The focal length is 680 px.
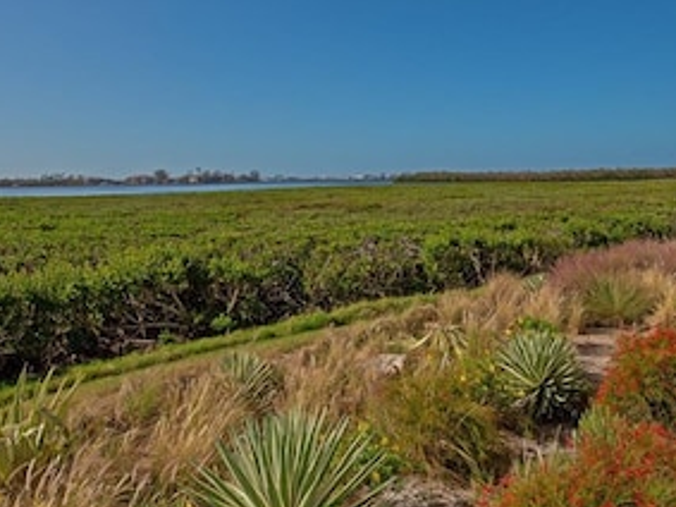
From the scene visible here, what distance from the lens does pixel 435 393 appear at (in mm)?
5717

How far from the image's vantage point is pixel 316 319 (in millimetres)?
10788

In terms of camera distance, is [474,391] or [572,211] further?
[572,211]

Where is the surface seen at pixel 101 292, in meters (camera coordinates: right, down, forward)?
(-3.15, 0.48, 8.94)

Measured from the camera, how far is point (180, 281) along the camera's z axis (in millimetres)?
10187

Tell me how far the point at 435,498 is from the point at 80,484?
240 centimetres

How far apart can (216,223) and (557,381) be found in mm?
18495

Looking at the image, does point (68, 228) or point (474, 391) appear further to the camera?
point (68, 228)

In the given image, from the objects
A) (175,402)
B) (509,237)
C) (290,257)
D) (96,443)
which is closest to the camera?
(96,443)

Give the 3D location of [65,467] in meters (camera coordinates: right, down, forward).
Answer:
(-1.81, 1.38, 4.60)

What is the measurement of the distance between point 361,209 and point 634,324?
25367 mm

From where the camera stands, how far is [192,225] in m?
23.3

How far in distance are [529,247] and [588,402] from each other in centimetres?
802

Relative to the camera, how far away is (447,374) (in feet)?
20.2

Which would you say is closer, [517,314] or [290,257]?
[517,314]

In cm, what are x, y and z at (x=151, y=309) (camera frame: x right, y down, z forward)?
(-278, 78, 1008)

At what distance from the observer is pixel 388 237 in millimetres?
13985

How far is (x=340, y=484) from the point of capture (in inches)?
153

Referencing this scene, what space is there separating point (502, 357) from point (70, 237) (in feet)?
47.7

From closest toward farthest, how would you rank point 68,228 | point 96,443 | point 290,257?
point 96,443 < point 290,257 < point 68,228

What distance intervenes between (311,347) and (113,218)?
2162cm

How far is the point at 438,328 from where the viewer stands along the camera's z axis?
793 cm

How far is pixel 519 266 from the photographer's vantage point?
14168 mm
